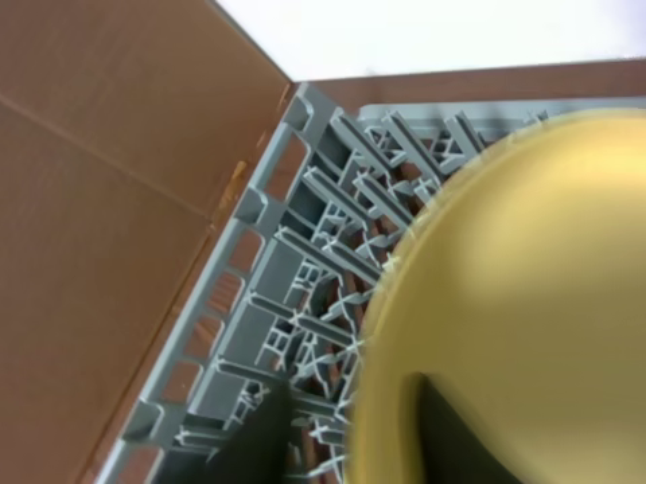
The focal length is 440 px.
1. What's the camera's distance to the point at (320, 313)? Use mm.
385 millimetres from the camera.
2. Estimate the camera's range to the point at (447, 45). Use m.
I'd estimate 0.386 metres.
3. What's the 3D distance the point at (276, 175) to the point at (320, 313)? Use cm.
It comes to 12.7 centimetres.
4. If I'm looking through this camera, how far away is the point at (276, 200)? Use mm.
That's 375 millimetres.
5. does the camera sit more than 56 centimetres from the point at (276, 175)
Nope
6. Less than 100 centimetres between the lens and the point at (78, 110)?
Yep
